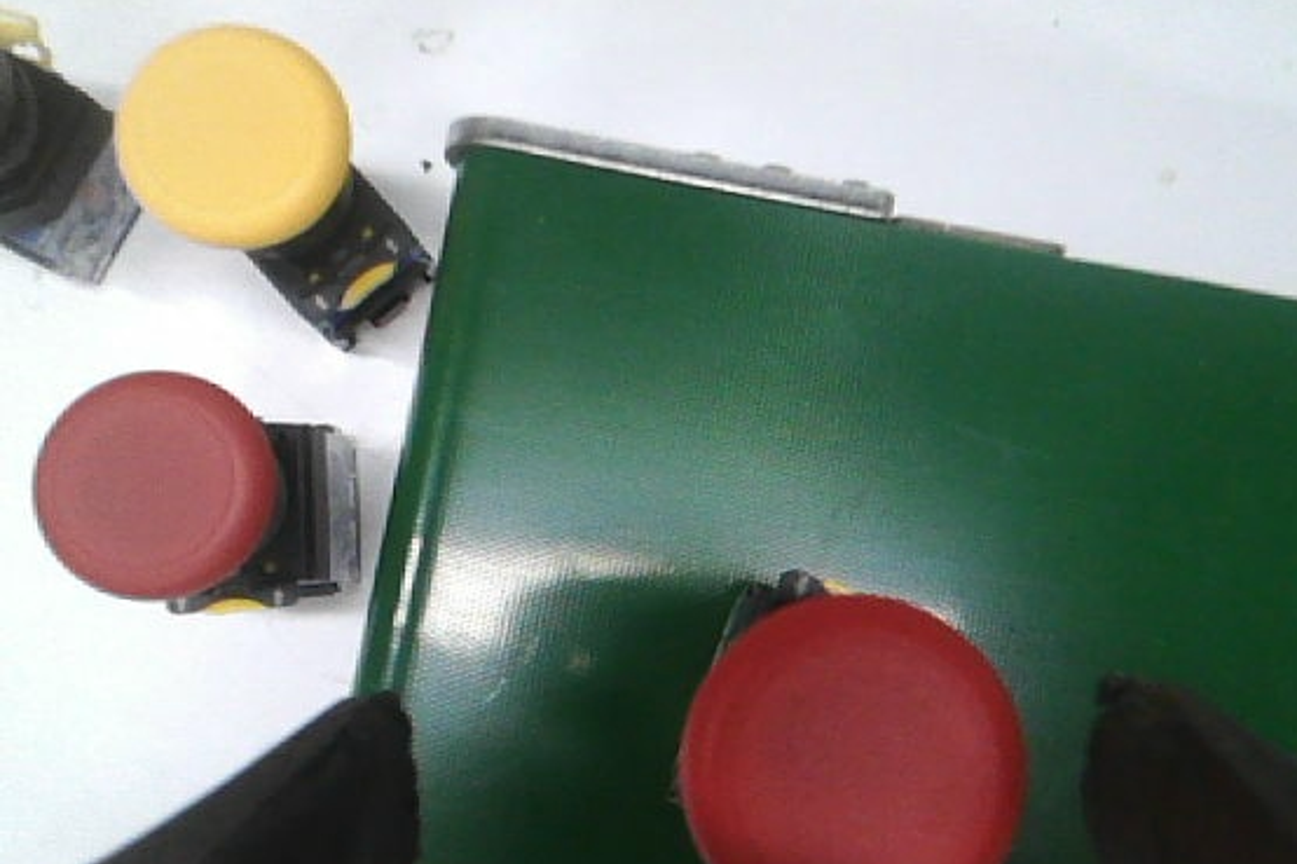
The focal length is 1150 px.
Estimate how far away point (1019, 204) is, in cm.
28.3
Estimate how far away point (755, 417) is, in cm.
20.3
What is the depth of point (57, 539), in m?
0.189
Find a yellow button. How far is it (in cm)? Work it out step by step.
Position in the image: (230, 129)
Opposite edges: (118, 136), (350, 136)
Size in the image = 350 - 118 = 232 px
Actual size ≈ 3.8 cm
Distance from the camera = focal length * actual size / size in the image = 1150 * 3.8 / 232 = 18.8 cm
